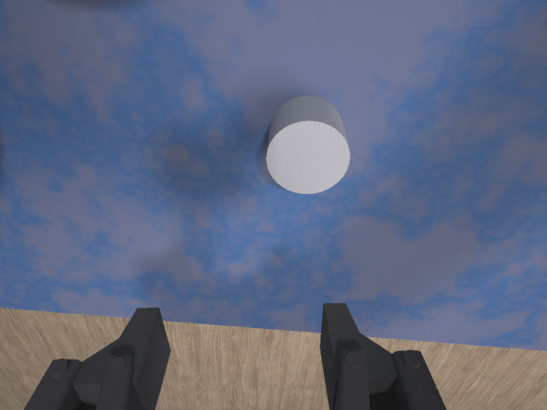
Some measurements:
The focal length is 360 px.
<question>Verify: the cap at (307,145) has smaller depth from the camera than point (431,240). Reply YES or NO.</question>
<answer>YES</answer>
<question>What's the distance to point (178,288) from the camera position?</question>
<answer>I'd estimate 240 millimetres.</answer>
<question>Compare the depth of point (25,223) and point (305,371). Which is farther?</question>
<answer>Point (305,371) lies farther out.</answer>
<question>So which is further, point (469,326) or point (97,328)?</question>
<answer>Probably point (97,328).</answer>
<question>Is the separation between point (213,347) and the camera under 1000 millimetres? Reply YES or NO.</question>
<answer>NO</answer>
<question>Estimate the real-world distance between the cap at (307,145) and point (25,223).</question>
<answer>Approximately 178 millimetres.</answer>
